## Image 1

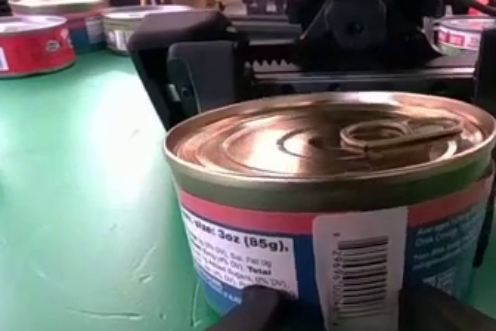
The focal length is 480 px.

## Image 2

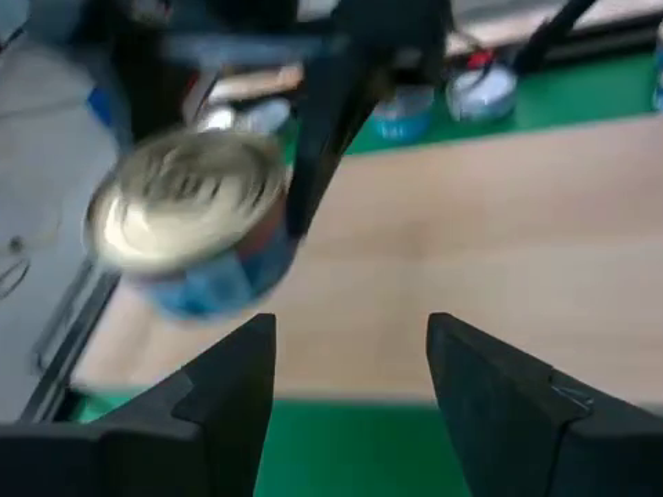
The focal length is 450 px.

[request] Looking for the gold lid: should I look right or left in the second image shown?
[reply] Left.
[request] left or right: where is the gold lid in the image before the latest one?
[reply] Right.
